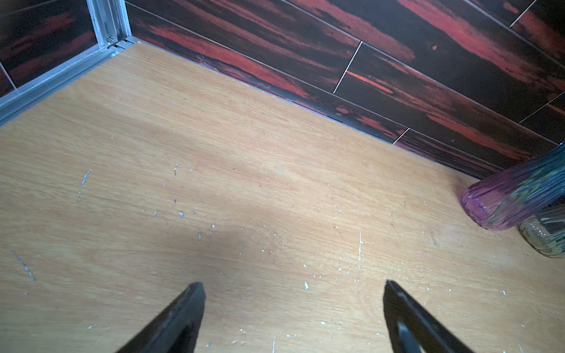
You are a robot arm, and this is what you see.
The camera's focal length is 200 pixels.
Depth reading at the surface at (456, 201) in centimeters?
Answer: 47.2
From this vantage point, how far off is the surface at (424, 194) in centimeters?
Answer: 44.0
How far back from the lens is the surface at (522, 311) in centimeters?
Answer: 33.9
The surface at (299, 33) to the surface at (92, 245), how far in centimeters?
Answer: 41.9
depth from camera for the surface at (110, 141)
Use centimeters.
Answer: 25.0
